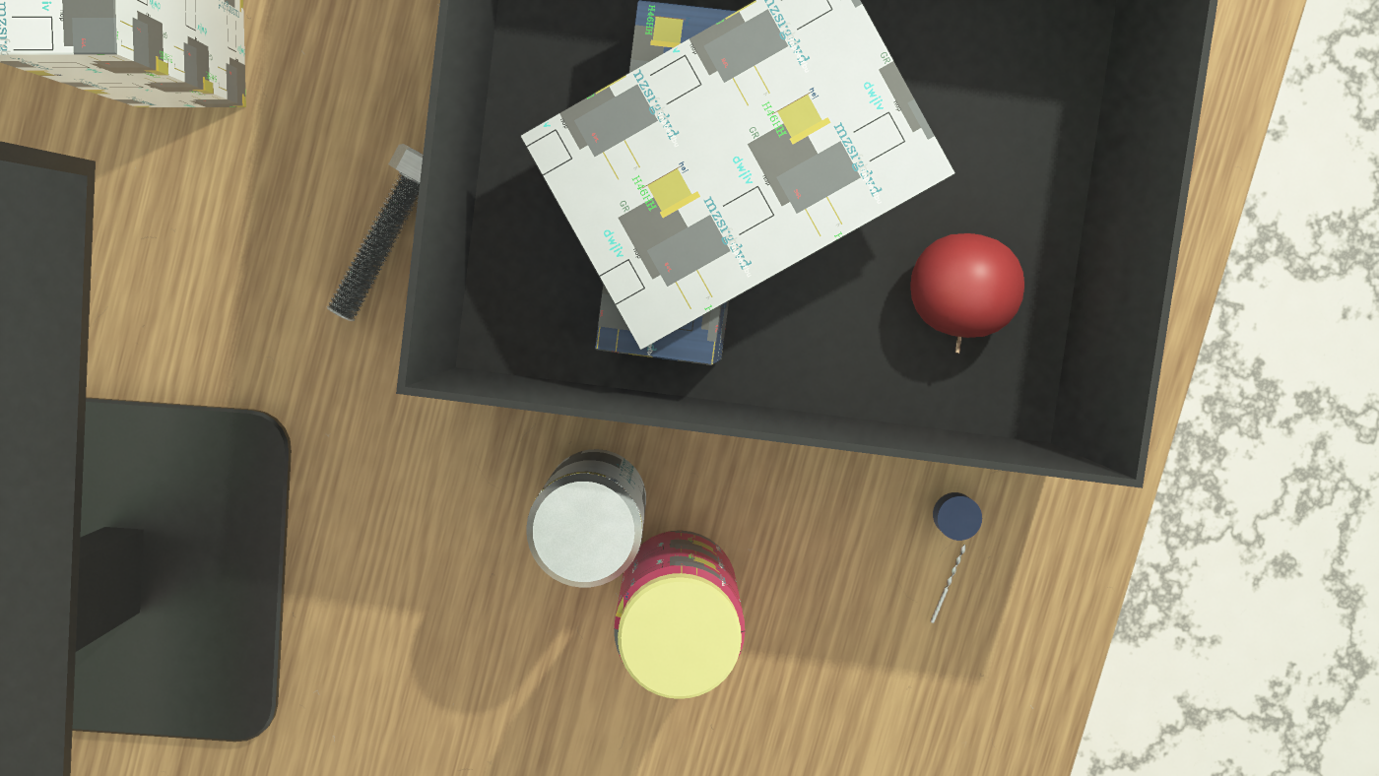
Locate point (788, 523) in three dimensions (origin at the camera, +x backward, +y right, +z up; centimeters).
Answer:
(-90.2, 6.5, -8.9)

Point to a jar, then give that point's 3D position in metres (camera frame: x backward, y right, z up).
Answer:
(679, 615), at (-0.765, -0.006, -0.128)

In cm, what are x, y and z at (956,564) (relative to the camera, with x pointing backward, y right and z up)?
(-90.2, 17.6, -11.7)

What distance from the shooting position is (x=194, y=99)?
0.842 m

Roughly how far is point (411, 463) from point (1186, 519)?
1147 mm

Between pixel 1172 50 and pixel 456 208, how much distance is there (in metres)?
0.418

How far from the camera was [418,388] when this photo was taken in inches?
28.45

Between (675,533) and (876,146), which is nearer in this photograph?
(876,146)

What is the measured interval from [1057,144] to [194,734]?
2.235 feet

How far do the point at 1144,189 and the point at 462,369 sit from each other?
1.404 feet

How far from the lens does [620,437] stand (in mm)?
896

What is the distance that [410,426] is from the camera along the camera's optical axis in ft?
2.934

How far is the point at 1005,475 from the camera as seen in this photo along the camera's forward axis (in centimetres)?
90.0

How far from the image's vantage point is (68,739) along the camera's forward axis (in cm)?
77.2

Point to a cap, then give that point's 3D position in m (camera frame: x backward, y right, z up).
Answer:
(957, 516), at (-0.885, 0.174, -0.083)

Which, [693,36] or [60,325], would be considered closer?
[60,325]

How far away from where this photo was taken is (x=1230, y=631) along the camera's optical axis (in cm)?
171.9

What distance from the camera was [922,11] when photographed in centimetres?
87.4
